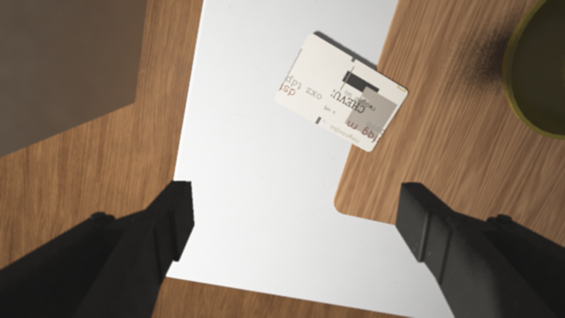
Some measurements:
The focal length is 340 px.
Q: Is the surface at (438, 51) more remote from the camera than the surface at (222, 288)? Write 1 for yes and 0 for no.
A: 0
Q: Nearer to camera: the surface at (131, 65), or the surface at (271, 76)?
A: surface at (271, 76)
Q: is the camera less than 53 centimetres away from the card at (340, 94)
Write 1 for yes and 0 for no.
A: 1
